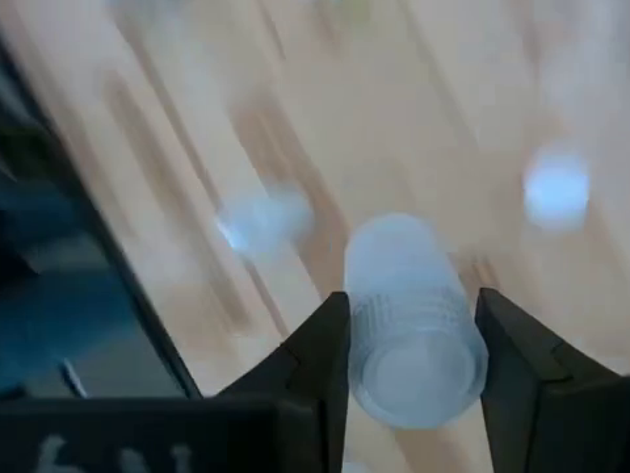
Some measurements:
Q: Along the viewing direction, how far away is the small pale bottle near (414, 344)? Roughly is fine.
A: About 3 inches
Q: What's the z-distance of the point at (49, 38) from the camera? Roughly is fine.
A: About 14 inches
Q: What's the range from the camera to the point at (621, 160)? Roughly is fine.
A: About 8 inches
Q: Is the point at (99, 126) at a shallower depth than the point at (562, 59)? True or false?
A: False
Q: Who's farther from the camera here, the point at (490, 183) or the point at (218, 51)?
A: The point at (218, 51)
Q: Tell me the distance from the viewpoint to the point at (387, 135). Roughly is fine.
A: About 10 inches
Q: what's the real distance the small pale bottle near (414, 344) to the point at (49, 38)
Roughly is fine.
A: About 15 inches
